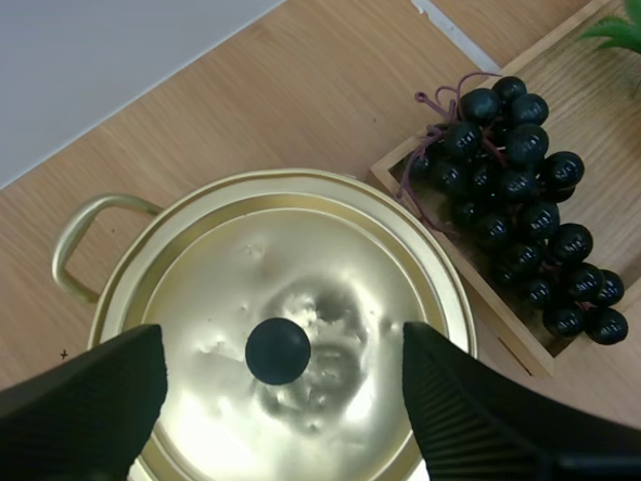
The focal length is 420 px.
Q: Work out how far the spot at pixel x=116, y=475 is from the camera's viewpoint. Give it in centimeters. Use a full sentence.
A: The depth of the spot at pixel x=116, y=475 is 9.4 centimeters.
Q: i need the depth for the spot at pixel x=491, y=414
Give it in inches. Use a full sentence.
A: The spot at pixel x=491, y=414 appears at a camera distance of 2.6 inches.
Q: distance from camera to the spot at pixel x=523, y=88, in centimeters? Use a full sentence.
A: The camera sees the spot at pixel x=523, y=88 at a depth of 24.2 centimeters.
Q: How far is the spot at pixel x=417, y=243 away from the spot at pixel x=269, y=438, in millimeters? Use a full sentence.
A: A straight line from the spot at pixel x=417, y=243 to the spot at pixel x=269, y=438 would be 108 millimeters long.
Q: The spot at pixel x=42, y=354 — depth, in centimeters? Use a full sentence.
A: The camera is separated from the spot at pixel x=42, y=354 by 25.6 centimeters.
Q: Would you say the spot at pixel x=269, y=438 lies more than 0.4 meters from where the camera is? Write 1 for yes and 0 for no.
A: 0
